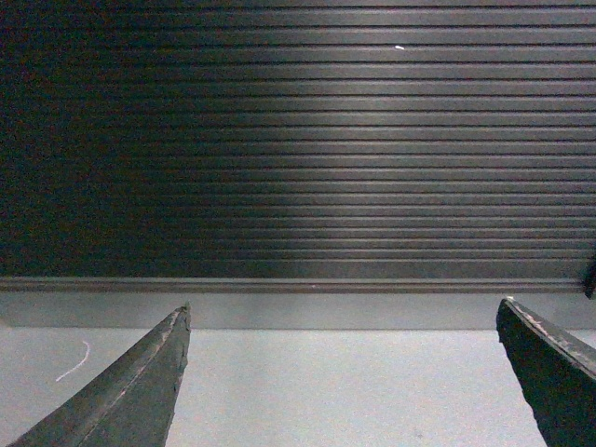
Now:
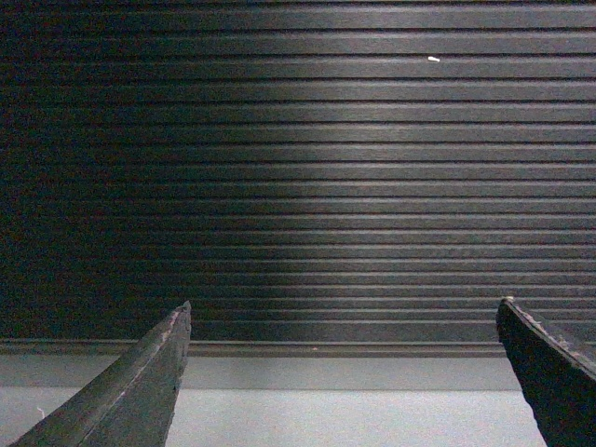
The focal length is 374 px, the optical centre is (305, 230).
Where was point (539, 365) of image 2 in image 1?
on the gripper
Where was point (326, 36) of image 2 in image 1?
[324, 35]
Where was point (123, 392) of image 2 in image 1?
on the gripper
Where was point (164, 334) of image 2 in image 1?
on the gripper
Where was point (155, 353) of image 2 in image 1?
on the gripper
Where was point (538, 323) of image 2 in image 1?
on the gripper
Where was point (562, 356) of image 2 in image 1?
on the gripper
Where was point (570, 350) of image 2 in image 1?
on the gripper
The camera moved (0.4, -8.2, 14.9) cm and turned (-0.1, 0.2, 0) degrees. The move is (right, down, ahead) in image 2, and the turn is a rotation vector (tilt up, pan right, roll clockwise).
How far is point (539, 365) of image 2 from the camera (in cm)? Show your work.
Same point in image 1: it moves with the camera, so can't triangulate
Depth by eye: about 8.2 cm
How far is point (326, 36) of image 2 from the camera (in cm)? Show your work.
Same point in image 1: (324, 35)
Lens distortion: small
Without the rotation = (324, 35) rotated by (0.1, -0.2, 0) degrees = (323, 34)
Parallax in x = 323 - 326 = -3 px, too small to triangulate
Depth by eye: about 37.3 cm
